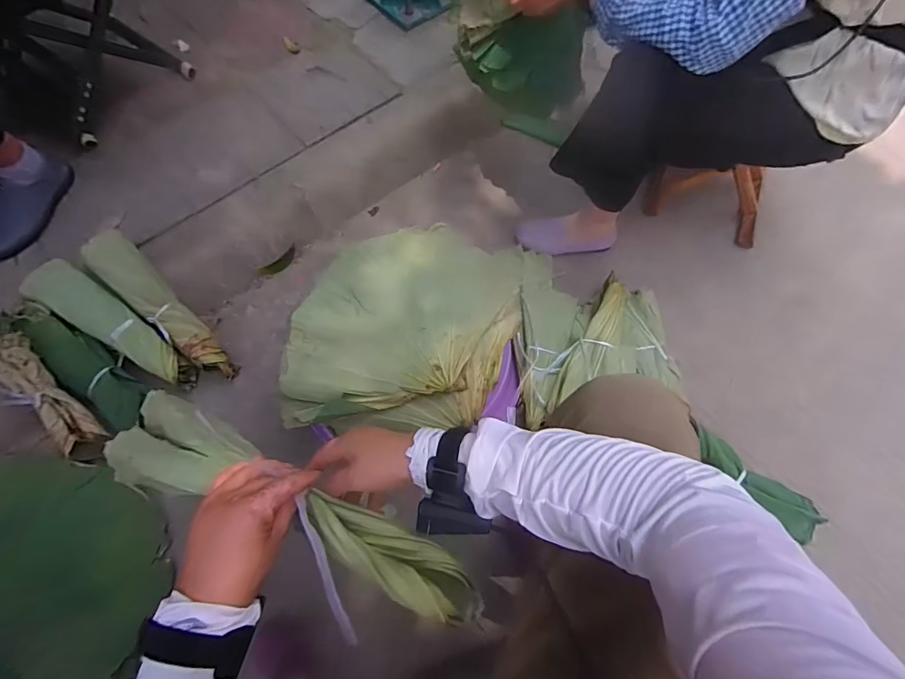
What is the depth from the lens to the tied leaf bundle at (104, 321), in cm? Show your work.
Edges: (32, 272), (187, 365)
Actual span across the line of sight ≈ 37.3 cm
Apparent span = sqrt((187 - 32)^2 + (365 - 272)^2) = 181 px
Focal length ≈ 450 px
Depth = focal length * actual span / apparent span = 450 * 37.3 / 181 = 92.7 cm
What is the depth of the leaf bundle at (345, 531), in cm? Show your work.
Edges: (114, 436), (477, 600)
Actual span across the line of sight ≈ 39.6 cm
Apparent span = sqrt((477 - 114)^2 + (600 - 436)^2) = 398 px
Depth = focal length * actual span / apparent span = 450 * 39.6 / 398 = 44.8 cm
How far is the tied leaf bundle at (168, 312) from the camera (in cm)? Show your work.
Edges: (90, 238), (231, 379)
Actual span across the line of sight ≈ 42.1 cm
Apparent span = sqrt((231 - 90)^2 + (379 - 238)^2) = 199 px
Depth = focal length * actual span / apparent span = 450 * 42.1 / 199 = 95.2 cm
